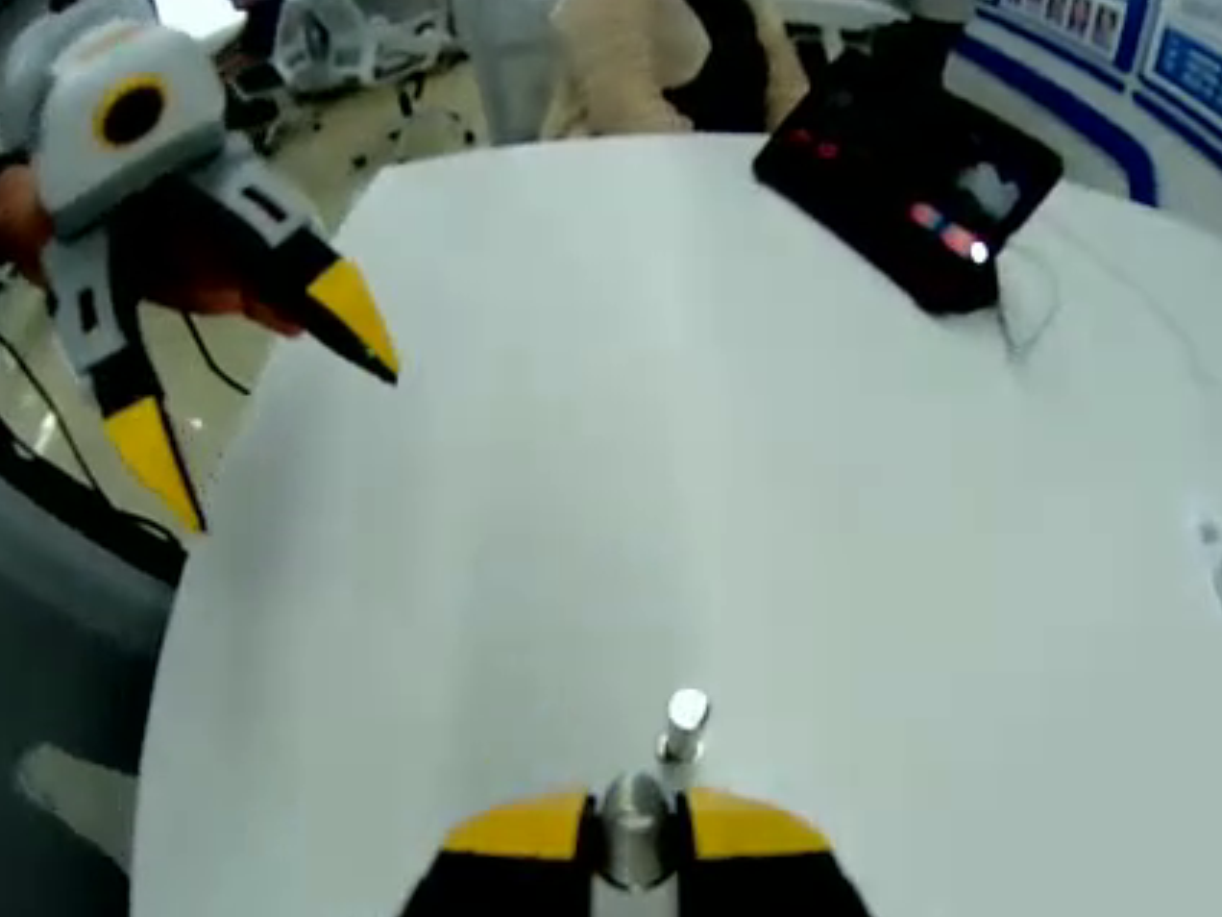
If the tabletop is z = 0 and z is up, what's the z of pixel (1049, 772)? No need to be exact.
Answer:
around 0 millimetres
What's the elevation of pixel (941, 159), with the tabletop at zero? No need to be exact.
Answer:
around 78 millimetres
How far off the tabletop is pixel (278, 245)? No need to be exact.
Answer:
around 136 millimetres
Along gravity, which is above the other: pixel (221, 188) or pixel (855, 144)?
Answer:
pixel (221, 188)
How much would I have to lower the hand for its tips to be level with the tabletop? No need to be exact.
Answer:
around 85 millimetres
